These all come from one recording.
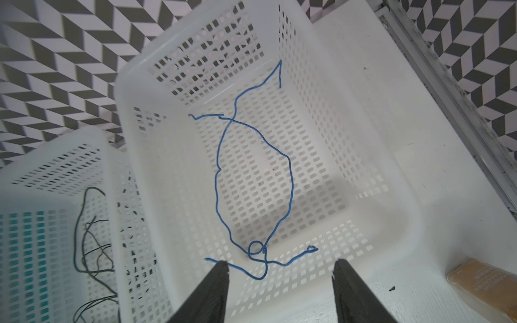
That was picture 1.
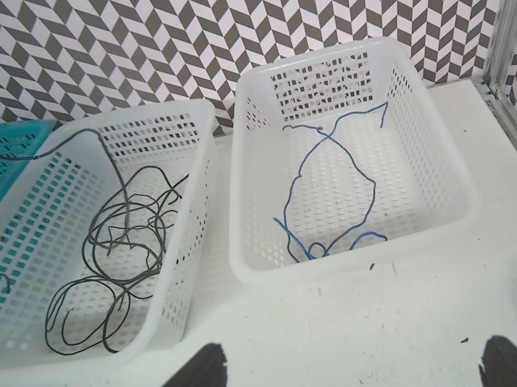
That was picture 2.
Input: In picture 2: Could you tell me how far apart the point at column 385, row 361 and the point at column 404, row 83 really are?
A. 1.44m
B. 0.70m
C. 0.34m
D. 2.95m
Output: C
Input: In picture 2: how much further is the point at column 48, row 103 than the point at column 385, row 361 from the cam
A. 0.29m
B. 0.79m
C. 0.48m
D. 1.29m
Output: A
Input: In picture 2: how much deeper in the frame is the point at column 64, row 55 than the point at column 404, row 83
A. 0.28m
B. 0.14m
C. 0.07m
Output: B
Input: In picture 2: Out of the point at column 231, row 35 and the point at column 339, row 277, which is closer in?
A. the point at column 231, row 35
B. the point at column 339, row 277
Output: B
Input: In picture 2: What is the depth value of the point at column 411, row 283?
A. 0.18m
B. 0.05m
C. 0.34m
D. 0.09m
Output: C
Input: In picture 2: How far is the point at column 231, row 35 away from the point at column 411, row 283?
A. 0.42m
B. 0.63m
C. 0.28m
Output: A
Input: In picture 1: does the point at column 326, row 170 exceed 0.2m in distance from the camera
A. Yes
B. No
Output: A
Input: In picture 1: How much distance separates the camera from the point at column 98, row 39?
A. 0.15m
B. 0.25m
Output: B
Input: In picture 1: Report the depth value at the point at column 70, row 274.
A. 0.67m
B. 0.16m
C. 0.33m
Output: C
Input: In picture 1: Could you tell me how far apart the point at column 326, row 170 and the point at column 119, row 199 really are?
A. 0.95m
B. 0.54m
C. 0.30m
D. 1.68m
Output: C
